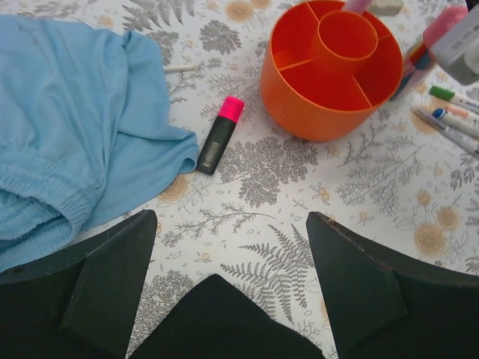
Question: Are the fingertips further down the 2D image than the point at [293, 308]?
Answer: No.

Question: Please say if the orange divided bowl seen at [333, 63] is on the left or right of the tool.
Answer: right

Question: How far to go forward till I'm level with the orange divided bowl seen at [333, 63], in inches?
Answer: 7.8 inches from the fingertips.

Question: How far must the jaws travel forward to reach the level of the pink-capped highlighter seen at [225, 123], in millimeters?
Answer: Approx. 206 millimeters.

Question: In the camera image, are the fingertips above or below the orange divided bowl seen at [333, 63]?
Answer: The fingertips appear below the orange divided bowl seen at [333, 63] in the camera image.

